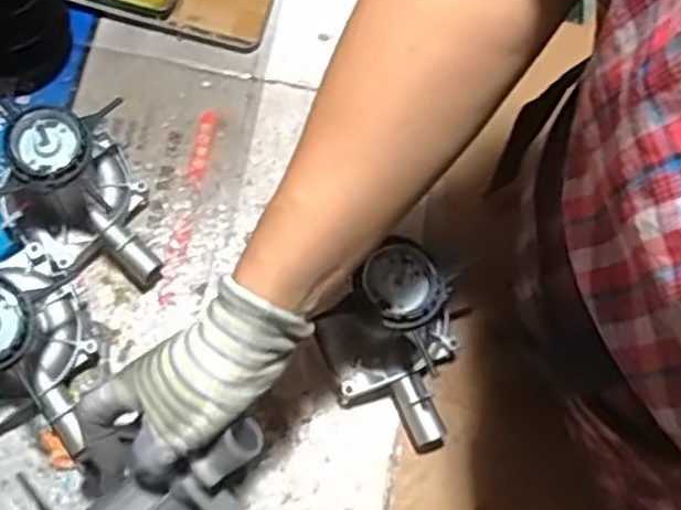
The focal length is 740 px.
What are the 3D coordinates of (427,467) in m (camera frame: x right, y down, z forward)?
(0.062, 0.161, 0.576)

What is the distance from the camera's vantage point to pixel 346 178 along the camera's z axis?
0.36 meters

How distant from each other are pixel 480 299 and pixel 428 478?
5.91 inches

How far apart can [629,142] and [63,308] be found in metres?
0.42

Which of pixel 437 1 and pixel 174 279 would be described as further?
pixel 174 279

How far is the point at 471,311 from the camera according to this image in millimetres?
623

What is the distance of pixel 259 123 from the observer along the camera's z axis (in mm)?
657

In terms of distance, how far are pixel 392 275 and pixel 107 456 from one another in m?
0.23

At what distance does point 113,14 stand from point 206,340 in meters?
0.42

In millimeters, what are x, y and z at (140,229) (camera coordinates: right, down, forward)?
(-170, -22, 603)

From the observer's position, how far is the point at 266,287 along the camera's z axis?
0.38 metres

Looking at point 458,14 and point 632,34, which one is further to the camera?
point 458,14

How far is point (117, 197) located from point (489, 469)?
1.179ft

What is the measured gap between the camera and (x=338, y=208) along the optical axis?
0.37 m

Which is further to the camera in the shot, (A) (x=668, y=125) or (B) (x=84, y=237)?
(B) (x=84, y=237)

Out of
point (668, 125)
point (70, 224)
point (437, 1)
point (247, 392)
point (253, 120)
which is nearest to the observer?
point (668, 125)

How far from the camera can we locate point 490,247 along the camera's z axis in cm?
65.7

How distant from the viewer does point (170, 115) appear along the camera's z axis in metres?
0.65

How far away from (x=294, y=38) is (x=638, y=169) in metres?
0.50

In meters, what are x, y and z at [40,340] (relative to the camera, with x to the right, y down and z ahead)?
(-0.224, 0.064, 0.520)

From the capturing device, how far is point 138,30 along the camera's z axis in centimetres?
67.7

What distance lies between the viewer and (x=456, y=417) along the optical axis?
594 millimetres

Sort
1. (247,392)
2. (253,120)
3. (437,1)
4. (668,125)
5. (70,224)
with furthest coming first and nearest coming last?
(253,120)
(70,224)
(247,392)
(437,1)
(668,125)
